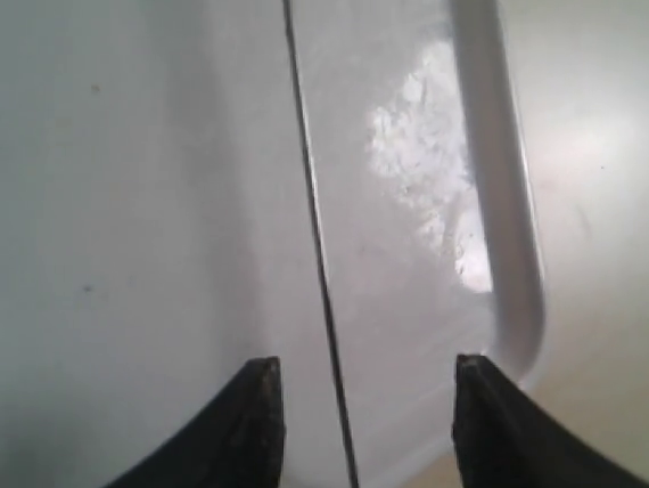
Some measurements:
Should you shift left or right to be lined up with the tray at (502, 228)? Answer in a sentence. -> To center on the tray at (502, 228), the arm must translate right.
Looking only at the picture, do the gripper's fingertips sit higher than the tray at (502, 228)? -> No.
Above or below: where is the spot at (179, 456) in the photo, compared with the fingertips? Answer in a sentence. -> In the photo, the spot at (179, 456) is below the fingertips.
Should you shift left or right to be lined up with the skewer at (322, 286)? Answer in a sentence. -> To center on the skewer at (322, 286), the arm must translate left.
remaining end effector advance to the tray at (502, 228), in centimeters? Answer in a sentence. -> The gripper's remaining advance to be level with the tray at (502, 228) is 10.1 cm.
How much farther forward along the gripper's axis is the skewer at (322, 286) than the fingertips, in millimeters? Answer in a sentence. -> In the pointing direction, the distance still to close between the jaws and the skewer at (322, 286) is 49 mm.
